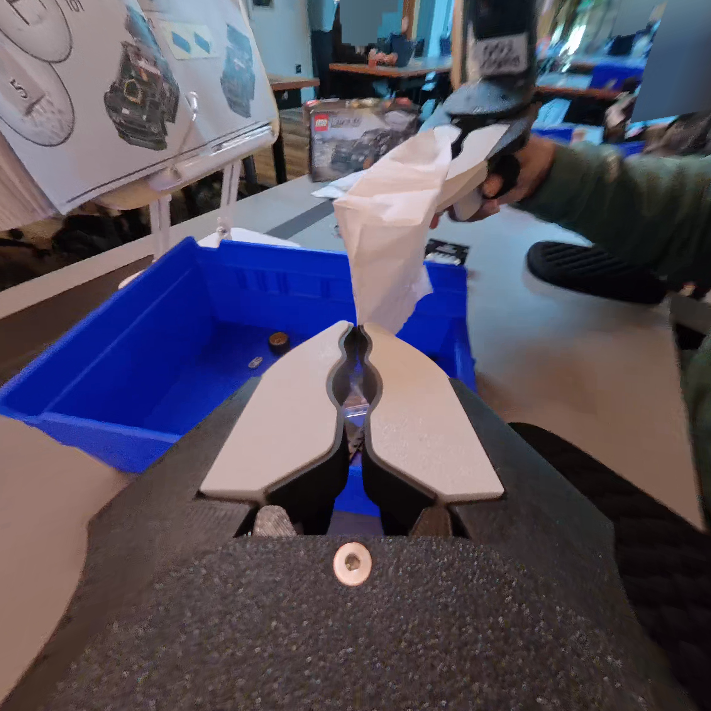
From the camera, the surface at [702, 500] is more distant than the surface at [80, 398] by 5 cm.
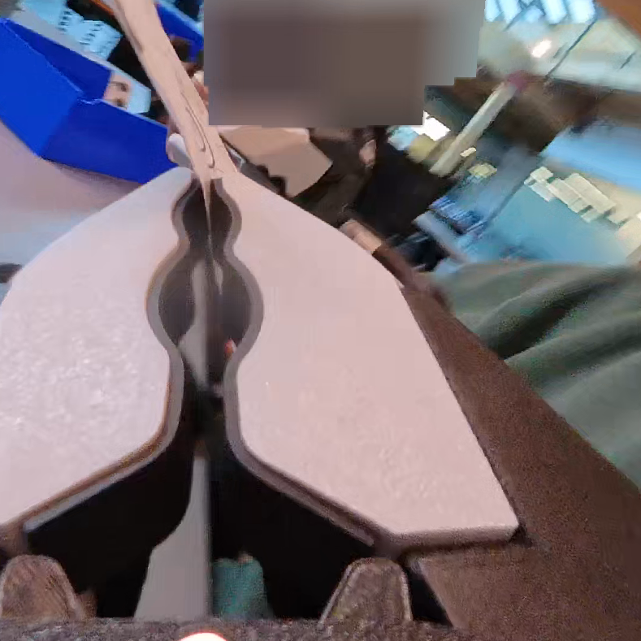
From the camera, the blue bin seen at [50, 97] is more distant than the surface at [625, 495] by 63 cm.
